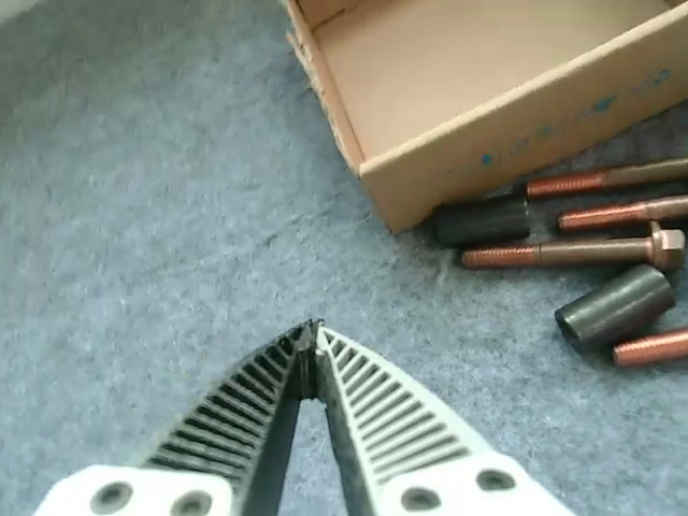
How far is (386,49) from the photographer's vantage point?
0.257 metres

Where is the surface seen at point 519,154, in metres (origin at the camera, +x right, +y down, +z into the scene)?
(0.068, -0.040, 0.188)

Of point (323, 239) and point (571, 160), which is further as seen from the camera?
point (323, 239)

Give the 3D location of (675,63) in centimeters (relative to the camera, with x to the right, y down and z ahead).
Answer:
(11.4, -6.6, 16.6)

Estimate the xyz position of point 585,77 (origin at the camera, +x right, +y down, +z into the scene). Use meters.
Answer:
(0.080, -0.059, 0.161)

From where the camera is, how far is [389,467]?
8.1 cm

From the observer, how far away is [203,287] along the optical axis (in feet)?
0.807

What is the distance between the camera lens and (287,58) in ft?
0.940

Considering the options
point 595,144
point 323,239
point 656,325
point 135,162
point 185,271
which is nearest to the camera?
point 656,325

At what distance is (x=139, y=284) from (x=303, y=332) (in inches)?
6.65

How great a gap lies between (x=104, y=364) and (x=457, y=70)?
0.756 ft

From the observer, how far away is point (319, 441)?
0.642 feet

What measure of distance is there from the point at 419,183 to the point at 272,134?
11.3cm

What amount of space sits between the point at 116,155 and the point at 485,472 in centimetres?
30.3

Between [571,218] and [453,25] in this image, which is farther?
[453,25]

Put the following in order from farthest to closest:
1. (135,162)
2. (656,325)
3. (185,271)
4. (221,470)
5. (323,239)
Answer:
(135,162), (185,271), (323,239), (656,325), (221,470)

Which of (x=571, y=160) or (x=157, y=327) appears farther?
(x=157, y=327)

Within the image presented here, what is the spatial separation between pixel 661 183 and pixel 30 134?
1.282 ft

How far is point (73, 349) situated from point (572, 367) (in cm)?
24.3

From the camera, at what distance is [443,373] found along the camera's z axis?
18.9 centimetres

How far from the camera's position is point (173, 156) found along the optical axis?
11.42 inches

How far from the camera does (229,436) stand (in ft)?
0.296

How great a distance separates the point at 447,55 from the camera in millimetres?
242
